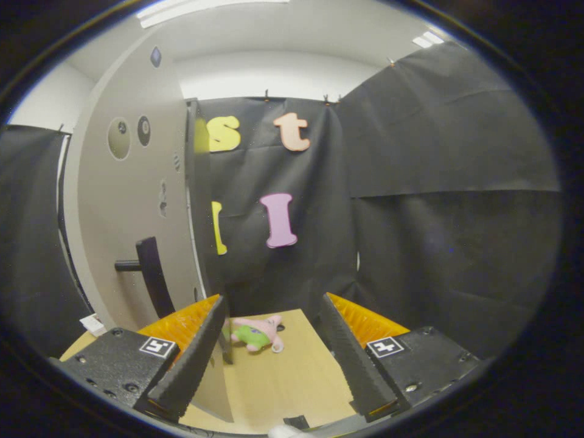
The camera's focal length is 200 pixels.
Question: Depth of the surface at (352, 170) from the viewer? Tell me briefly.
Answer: Somewhere near 40.3 inches.

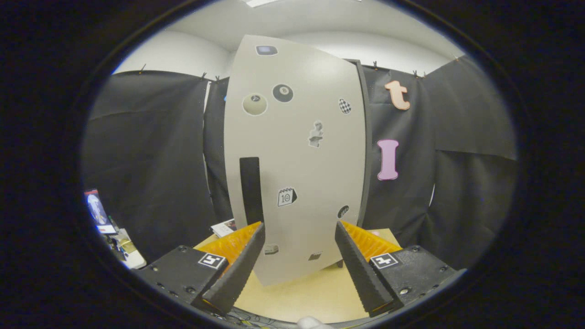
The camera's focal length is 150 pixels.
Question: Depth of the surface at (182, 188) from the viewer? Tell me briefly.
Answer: Somewhere near 31.3 inches.

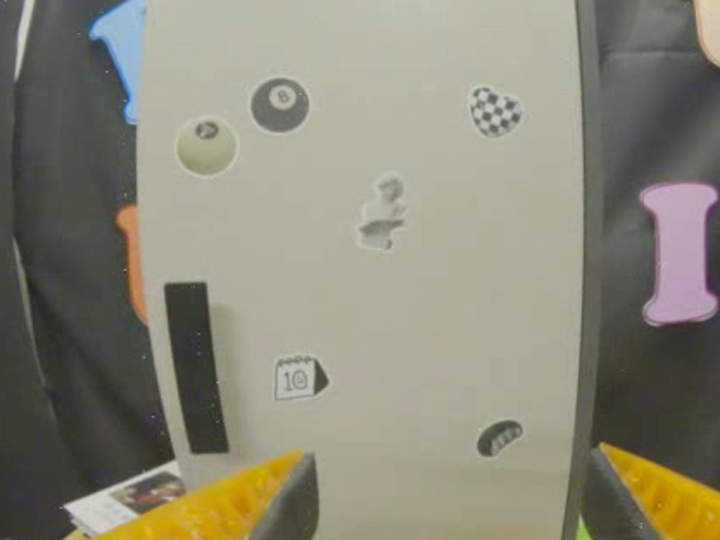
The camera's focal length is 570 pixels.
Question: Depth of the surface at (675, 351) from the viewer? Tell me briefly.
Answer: Somewhere near 38.3 inches.

